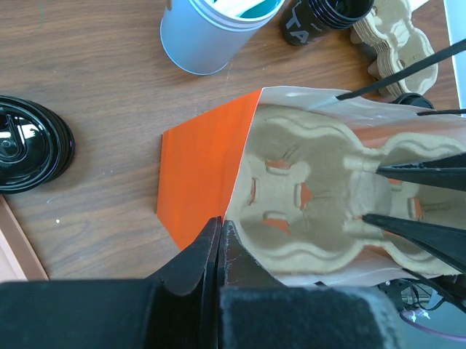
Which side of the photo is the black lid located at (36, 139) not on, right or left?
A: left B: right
B
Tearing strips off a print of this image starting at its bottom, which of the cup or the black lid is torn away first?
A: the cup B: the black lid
B
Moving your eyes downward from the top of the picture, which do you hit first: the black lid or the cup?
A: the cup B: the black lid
A
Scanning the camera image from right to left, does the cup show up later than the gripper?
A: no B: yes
A
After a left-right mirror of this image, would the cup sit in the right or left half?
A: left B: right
A
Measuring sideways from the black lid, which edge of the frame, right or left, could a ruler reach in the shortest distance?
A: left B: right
A
